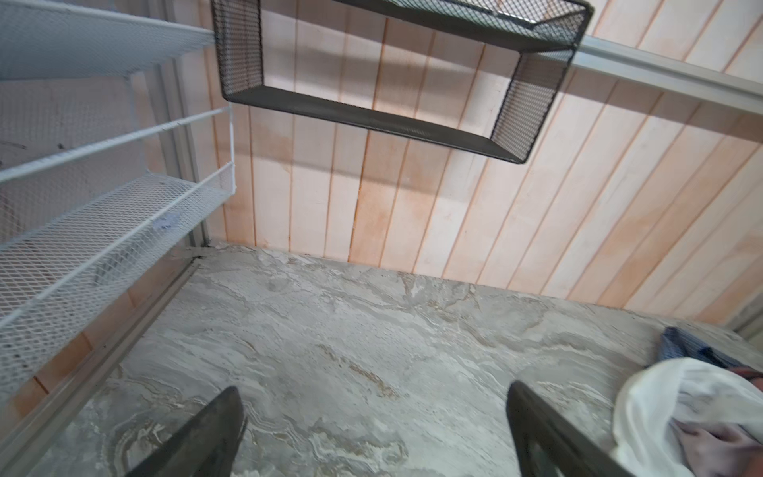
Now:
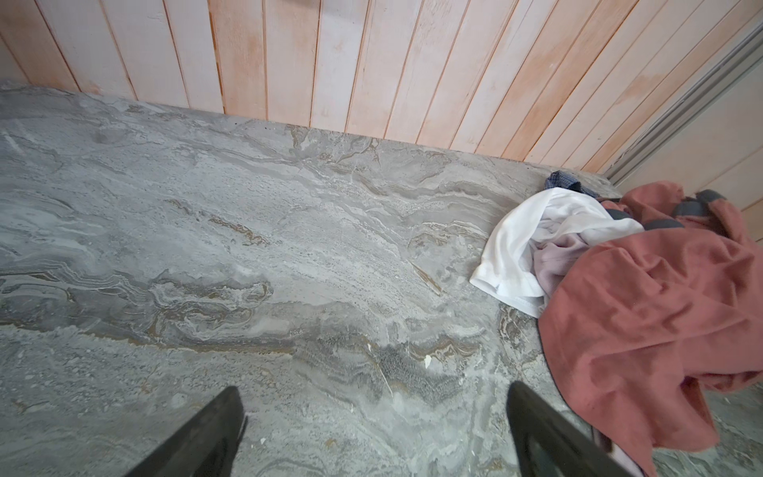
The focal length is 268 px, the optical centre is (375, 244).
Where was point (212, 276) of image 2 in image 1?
[355, 429]
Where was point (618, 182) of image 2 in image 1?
[752, 337]
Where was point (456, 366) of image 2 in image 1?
out of view
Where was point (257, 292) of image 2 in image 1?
[394, 453]
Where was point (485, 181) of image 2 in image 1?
[590, 333]
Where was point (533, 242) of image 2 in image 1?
[675, 422]
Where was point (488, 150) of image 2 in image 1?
[583, 295]
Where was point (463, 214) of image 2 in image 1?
[576, 373]
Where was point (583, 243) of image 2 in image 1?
[753, 440]
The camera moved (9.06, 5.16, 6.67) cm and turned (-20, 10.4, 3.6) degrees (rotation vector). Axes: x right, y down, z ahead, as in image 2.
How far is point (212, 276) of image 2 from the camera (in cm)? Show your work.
Same point in image 1: (355, 429)
Lens distortion: small, but non-square pixels can throw off triangulation
Depth by eye ≈ 26.3 cm
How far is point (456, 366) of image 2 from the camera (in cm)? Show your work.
Same point in image 1: out of view, so can't triangulate
Depth by eye ≈ 27.7 cm
